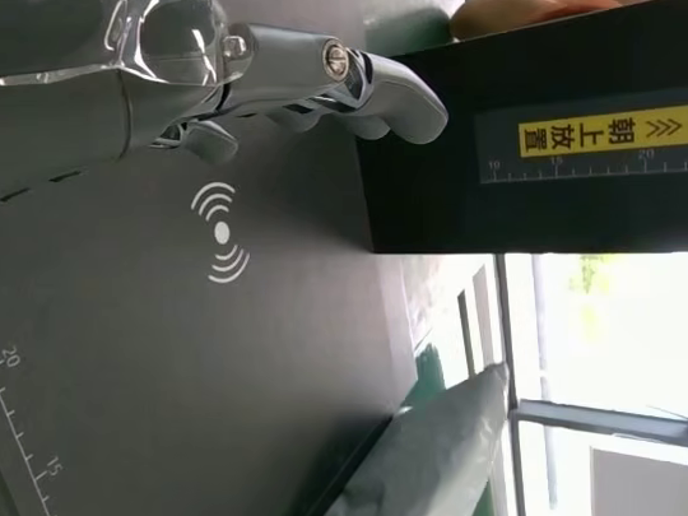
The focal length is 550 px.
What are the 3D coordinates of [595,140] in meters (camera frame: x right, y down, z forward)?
(0.122, -0.057, 0.281)

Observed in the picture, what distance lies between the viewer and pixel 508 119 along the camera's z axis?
29.8cm

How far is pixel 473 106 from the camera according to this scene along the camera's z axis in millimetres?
305

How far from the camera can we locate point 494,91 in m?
0.298

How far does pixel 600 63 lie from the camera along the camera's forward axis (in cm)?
27.0

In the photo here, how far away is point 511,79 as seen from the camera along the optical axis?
29.2cm

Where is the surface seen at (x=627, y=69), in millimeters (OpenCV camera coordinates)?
(129, -87, 265)

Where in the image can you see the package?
(417, 474)

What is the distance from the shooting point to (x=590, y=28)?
0.268m

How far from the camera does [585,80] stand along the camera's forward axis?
0.275 meters

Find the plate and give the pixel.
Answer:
[175,386]

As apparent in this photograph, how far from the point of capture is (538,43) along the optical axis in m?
0.281
